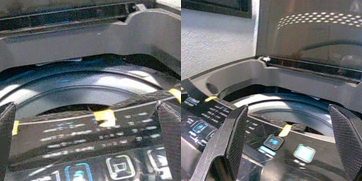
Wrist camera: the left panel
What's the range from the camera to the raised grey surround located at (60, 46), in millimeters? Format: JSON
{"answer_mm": 461}
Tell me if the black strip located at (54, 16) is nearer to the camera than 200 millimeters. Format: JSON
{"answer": false}
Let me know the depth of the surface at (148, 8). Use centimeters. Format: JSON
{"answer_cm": 48.4}
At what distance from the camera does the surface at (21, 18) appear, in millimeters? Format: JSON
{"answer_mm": 427}
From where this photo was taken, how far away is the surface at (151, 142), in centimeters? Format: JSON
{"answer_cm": 18.7}
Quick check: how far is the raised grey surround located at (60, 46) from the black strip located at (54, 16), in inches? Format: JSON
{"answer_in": 2.3}
